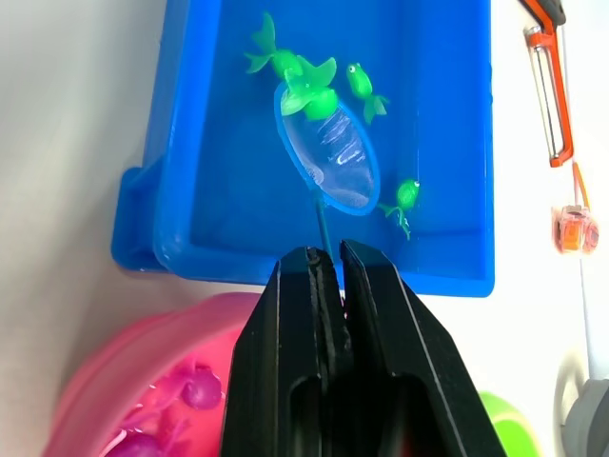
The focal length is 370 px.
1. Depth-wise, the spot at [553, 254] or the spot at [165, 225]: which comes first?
The spot at [165, 225].
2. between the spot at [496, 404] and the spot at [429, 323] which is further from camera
The spot at [496, 404].
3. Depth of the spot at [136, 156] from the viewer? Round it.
0.18 m.
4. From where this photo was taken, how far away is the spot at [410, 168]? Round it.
0.27 m.
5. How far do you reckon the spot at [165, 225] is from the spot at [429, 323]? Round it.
0.09 m.
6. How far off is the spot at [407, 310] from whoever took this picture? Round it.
0.07 m.
